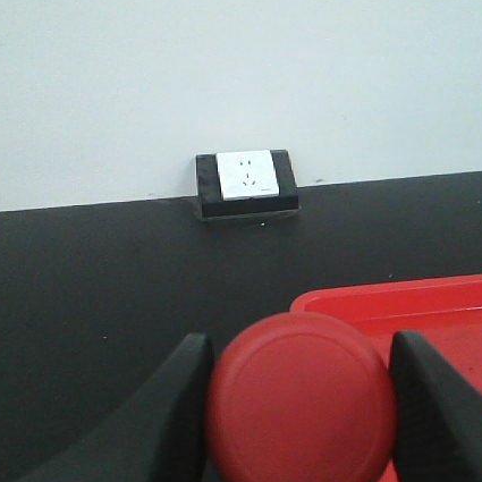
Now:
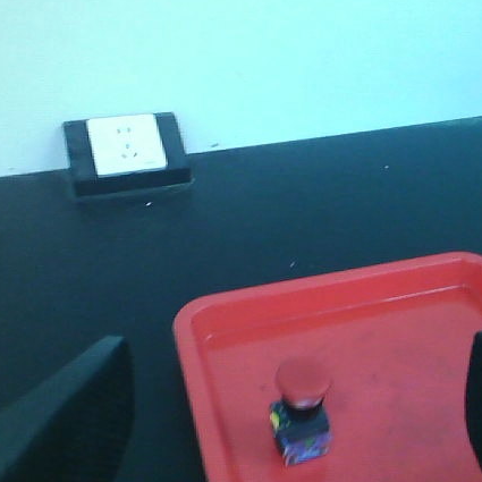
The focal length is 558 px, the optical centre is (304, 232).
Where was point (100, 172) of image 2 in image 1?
[225, 196]
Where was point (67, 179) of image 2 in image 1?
[196, 203]
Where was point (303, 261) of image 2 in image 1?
[401, 274]
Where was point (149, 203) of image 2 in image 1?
[263, 224]
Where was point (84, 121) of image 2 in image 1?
[214, 155]
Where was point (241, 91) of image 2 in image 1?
[345, 133]
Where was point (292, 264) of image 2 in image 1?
[390, 276]
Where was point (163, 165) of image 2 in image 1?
[277, 192]
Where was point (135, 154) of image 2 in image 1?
[254, 182]
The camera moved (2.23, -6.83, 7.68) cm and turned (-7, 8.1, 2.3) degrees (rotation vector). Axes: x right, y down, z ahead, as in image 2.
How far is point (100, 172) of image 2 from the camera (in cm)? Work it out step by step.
Match in image 1: (225, 196)
Lens distortion: small
With the camera's turn undone = (225, 196) rotated by (7, -8.1, -2.3) degrees = (137, 129)
Shift in y = 129 − 172 = -43 px
Pixels from centre = 129 − 232 = -103 px
Depth = (focal length × move down − pixels from centre × move ahead) / shift = (558 × (-6.83) − (-103) × 7.68) / (-43) = (-3811.14 − (-791.04)) / (-43) = -3020.1 / (-43) = 70.2 cm
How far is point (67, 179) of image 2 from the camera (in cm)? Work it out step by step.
Match in image 1: (196, 203)
Lens distortion: small
With the camera's turn undone = (196, 203) rotated by (7, -8.1, -2.3) degrees = (106, 138)
Shift in y = 138 − 179 = -41 px
Pixels from centre = 138 − 232 = -94 px
Depth = (focal length × move down − pixels from centre × move ahead) / shift = (558 × (-6.83) − (-94) × 7.68) / (-41) = (-3811.14 − (-721.92)) / (-41) = -3089.22 / (-41) = 75.3 cm
